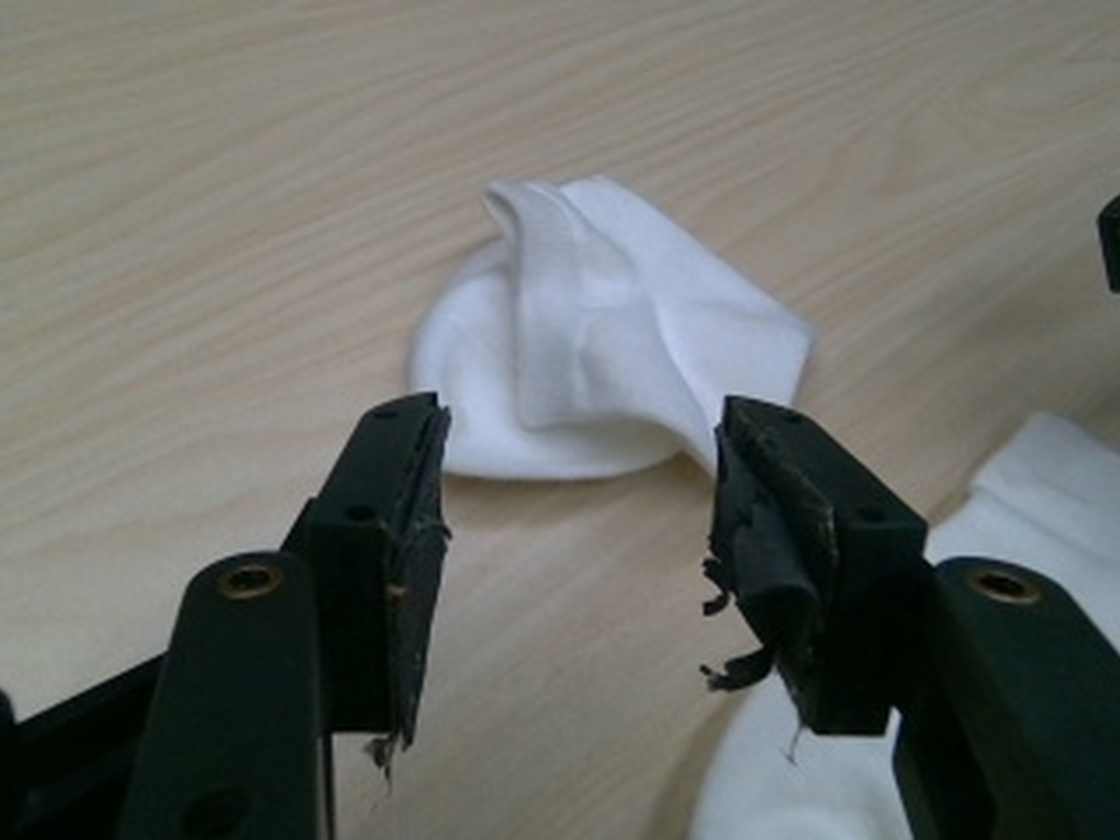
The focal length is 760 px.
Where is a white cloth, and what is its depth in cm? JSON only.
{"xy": [593, 334], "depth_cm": 17.1}
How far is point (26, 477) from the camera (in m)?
0.16
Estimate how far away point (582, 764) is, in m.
0.14
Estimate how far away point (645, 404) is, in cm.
15.7
